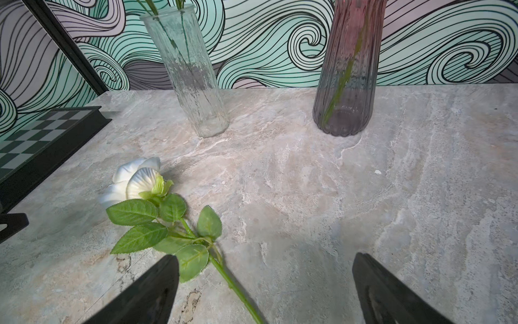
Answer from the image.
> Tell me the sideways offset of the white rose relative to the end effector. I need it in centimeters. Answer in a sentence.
My estimate is 17.9 cm to the left.
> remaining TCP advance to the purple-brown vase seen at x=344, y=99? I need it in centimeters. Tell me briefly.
Estimated 23.7 cm.
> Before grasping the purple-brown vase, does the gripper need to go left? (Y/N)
N
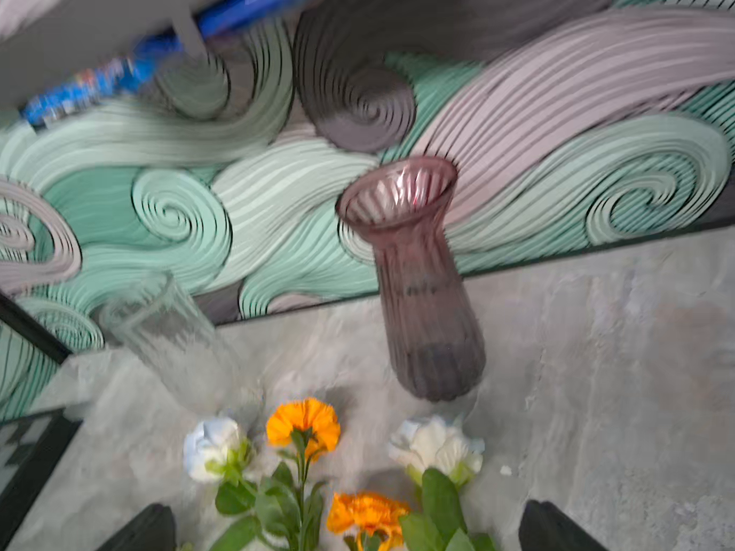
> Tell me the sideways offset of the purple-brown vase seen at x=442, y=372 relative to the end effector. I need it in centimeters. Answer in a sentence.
My estimate is 9.6 cm to the right.
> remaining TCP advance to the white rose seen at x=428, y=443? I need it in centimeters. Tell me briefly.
Estimated 16.5 cm.
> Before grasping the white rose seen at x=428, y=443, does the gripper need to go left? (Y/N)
N
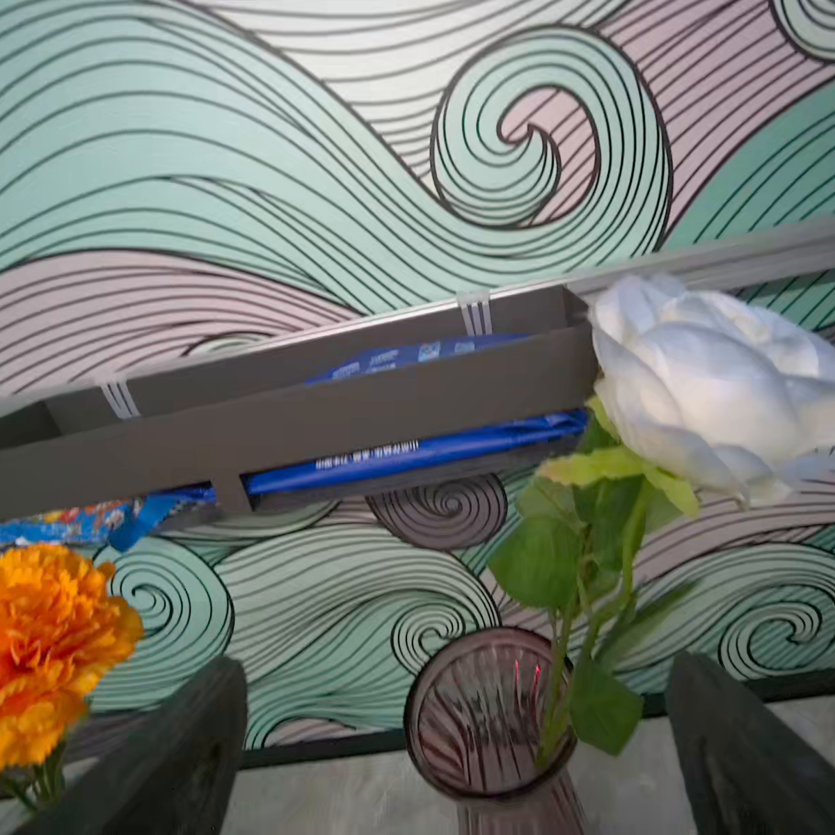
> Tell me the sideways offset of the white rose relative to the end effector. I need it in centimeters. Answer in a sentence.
My estimate is 7.8 cm to the right.
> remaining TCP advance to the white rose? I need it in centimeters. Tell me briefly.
Estimated 6.2 cm.
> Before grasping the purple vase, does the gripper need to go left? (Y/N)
N
